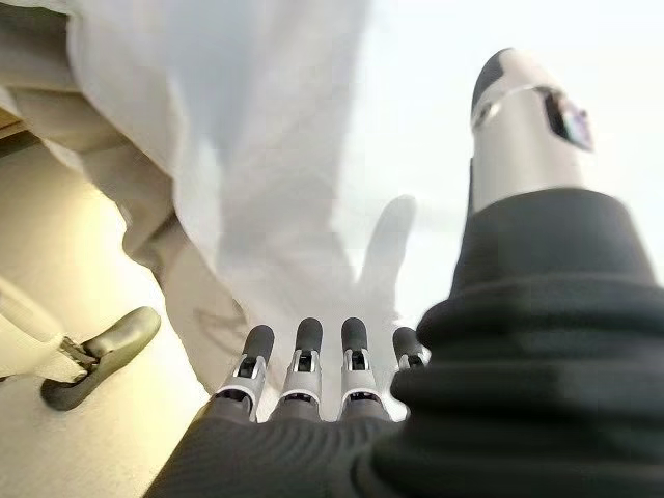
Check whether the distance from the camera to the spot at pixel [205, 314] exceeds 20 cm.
yes
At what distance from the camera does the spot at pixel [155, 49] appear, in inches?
I'd estimate 7.2 in.
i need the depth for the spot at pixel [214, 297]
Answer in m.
0.240 m.
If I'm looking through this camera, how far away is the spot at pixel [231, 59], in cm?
I'd say 17.0 cm.
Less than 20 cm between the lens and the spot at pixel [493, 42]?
yes
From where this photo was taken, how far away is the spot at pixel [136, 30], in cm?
Roughly 18.4 cm.
